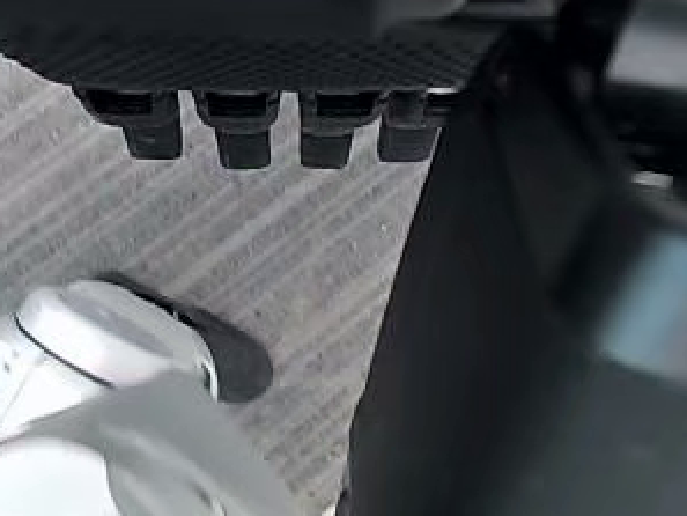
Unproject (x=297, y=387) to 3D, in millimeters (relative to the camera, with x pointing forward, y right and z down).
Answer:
(666, -45, 127)

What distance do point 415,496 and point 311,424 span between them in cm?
62.4

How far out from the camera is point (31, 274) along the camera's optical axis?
1.892 feet

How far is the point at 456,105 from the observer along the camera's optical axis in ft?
0.223

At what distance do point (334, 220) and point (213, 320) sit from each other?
0.499 ft

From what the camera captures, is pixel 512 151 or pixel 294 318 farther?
pixel 294 318

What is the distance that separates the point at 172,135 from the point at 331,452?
0.603m

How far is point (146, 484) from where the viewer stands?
0.118 m

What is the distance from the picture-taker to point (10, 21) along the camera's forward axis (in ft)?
0.199

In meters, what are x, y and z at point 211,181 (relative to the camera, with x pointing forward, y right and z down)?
(0.624, -0.121, -0.070)

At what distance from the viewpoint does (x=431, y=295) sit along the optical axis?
0.067m

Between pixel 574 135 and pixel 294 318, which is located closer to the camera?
pixel 574 135

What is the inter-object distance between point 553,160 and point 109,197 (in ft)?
1.923

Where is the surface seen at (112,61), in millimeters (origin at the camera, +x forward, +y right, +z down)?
(76, -26, -22)

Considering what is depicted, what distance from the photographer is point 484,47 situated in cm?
7.0

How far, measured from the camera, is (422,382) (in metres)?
0.067

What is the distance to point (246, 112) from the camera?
0.365ft

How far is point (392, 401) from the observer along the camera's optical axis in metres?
0.074

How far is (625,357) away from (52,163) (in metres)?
0.599

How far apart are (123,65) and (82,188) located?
54.9 cm
